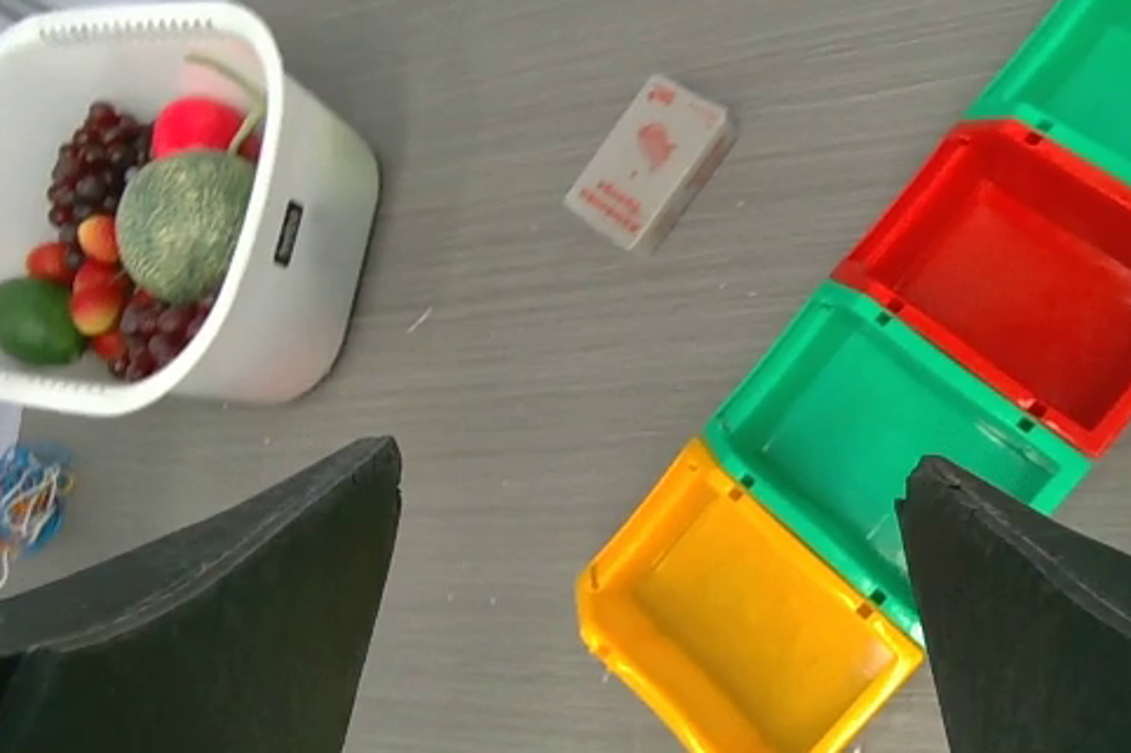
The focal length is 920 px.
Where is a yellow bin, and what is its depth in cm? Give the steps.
Position in the image: (709, 606)
Endpoints: (622, 530), (846, 744)
Size in pixels = sqrt((846 - 622)^2 + (744 - 530)^2) = 310 px
Real size ≈ 17.3 cm
Depth = focal length * real size / size in pixels = 920 * 17.3 / 310 = 51.3 cm
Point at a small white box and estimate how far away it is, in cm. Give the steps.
Position in the image: (672, 137)
Endpoints: (604, 232), (700, 97)
Size in pixels = sqrt((700 - 604)^2 + (232 - 97)^2) = 166 px
Real size ≈ 11.1 cm
Depth = focal length * real size / size in pixels = 920 * 11.1 / 166 = 61.5 cm
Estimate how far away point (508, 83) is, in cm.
70.9
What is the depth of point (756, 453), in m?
0.56
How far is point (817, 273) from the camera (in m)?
0.58
